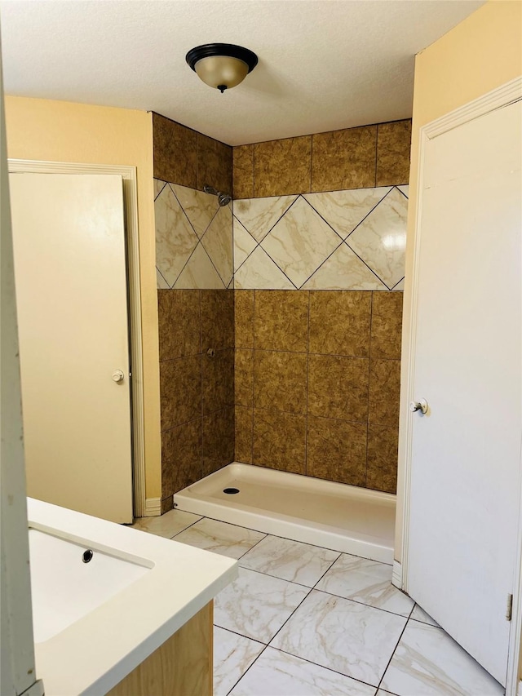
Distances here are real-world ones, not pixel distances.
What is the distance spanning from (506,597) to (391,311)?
5.61 feet

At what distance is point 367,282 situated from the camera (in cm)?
312

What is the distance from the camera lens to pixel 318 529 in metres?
2.74

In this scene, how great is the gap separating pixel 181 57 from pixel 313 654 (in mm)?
2403

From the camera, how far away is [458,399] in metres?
1.90

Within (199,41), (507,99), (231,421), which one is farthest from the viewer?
(231,421)

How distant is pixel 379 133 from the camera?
9.87 feet

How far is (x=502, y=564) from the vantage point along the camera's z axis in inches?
67.6

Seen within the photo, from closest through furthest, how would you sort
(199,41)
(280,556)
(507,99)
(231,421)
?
(507,99), (199,41), (280,556), (231,421)

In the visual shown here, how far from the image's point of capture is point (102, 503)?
2863 mm

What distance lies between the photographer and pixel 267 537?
2.84 m

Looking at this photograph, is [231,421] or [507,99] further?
[231,421]

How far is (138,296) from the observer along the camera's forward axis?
9.45 ft

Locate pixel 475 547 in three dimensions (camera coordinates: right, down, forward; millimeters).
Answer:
(759, 706, 1828)

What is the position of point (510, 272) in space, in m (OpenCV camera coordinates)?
(0.80, -0.24, 1.65)

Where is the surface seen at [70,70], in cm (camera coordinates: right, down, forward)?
(-84, -122, 228)

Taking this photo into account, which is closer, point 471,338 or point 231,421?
point 471,338

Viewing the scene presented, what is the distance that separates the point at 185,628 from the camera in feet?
3.14

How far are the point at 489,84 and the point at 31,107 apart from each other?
216 centimetres

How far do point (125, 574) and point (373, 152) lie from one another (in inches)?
107

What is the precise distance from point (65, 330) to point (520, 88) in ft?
7.43

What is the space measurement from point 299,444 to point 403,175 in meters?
1.80

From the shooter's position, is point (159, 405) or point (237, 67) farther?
point (159, 405)
